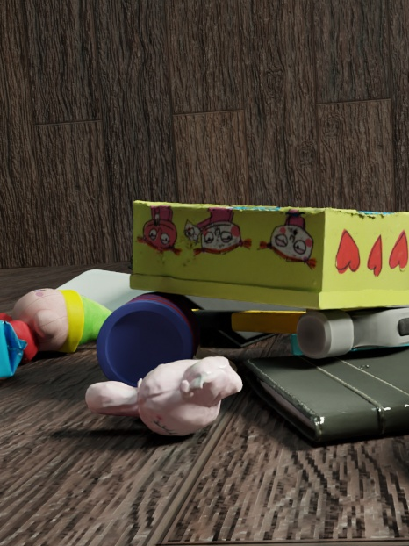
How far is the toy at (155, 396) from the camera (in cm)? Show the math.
Endpoints: (93, 412), (240, 376)
Actual span ≈ 9.6 cm
Apparent span = sqrt((240 - 93)^2 + (412 - 376)^2) = 151 px
Focal length ≈ 810 px
Depth = focal length * actual span / apparent span = 810 * 9.6 / 151 = 51.5 cm
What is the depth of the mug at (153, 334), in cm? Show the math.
Endpoints: (98, 360), (194, 313)
Actual span ≈ 8.7 cm
Apparent span = sqrt((194 - 98)^2 + (360 - 313)^2) = 107 px
Depth = focal length * actual span / apparent span = 810 * 8.7 / 107 = 65.9 cm
